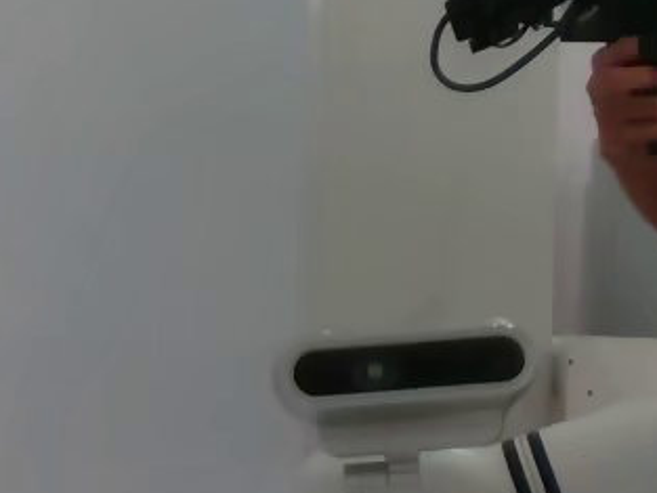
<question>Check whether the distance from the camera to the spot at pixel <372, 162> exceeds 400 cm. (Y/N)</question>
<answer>N.</answer>
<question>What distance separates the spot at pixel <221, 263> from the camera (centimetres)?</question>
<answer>86.6</answer>
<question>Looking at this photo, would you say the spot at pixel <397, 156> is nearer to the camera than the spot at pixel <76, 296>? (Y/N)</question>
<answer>N.</answer>
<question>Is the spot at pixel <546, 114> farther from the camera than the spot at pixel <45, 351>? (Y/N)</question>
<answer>Y.</answer>
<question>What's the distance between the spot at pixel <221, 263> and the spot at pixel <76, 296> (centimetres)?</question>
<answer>10.1</answer>
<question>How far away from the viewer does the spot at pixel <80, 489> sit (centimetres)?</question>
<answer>84.0</answer>
